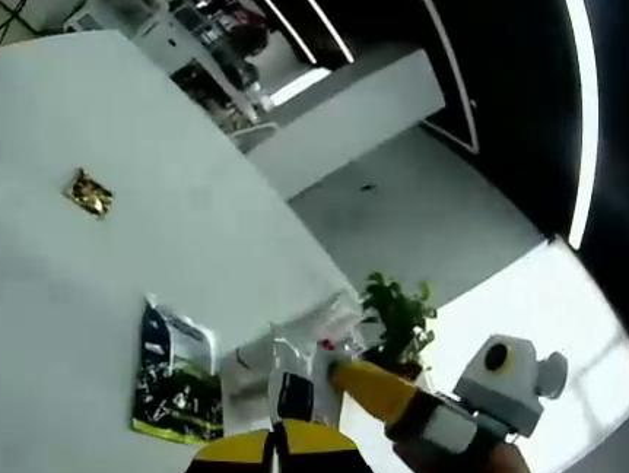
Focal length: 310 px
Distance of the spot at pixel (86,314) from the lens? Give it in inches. Approximately 8.5 in.
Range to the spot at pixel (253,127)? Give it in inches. Approximately 72.3 in.
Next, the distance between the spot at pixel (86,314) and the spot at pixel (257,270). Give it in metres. Approximately 0.440 m.
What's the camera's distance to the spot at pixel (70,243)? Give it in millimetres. Approximately 240 mm.
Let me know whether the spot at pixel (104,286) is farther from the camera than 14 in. No.
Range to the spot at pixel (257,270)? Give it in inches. Approximately 25.5 in.
